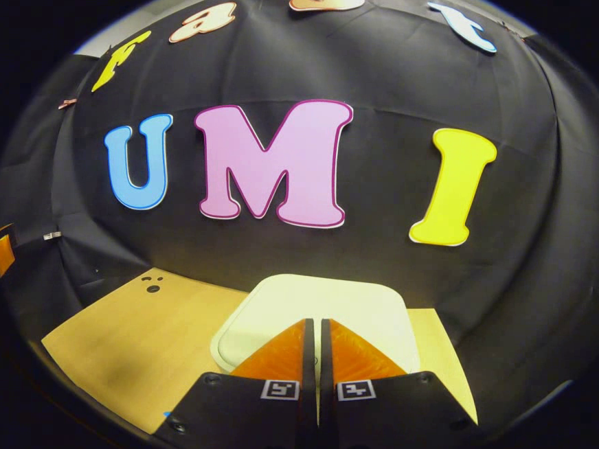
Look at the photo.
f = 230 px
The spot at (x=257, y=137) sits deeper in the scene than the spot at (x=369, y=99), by 6.8 cm.
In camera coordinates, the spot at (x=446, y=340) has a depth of 40.7 cm.
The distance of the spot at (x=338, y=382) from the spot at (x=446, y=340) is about 57.2 cm.
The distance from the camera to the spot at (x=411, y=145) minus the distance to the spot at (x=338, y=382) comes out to 29.0 cm.
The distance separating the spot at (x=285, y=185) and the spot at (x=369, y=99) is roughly 25.8 cm.
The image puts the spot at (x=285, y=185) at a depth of 43.8 cm.
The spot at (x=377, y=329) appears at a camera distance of 20.1 cm.
